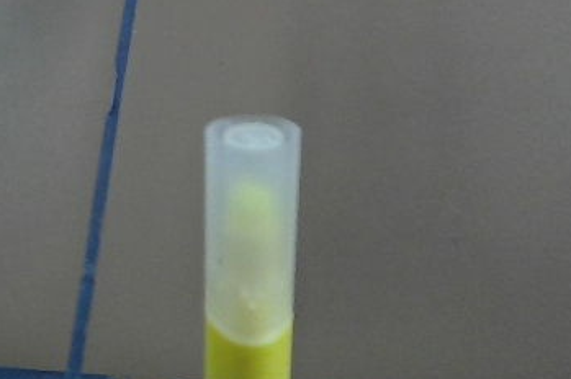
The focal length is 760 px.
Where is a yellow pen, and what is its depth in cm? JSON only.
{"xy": [251, 151], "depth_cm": 12.4}
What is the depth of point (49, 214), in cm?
47.0
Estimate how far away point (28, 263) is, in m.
0.461
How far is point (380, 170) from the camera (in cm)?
38.3
